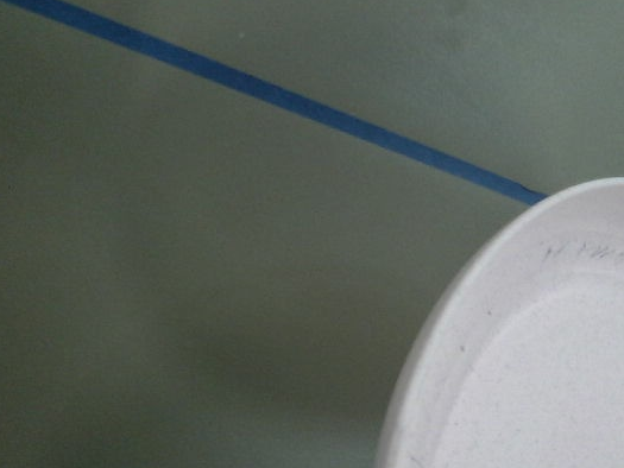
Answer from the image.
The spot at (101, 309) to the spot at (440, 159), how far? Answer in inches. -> ~7.6 in
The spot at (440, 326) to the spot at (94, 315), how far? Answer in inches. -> ~6.8 in
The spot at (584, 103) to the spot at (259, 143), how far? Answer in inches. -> ~7.9 in
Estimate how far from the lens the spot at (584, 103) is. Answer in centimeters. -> ~33.4 cm
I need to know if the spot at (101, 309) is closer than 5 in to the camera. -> No
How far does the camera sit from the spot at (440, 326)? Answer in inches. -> ~6.4 in
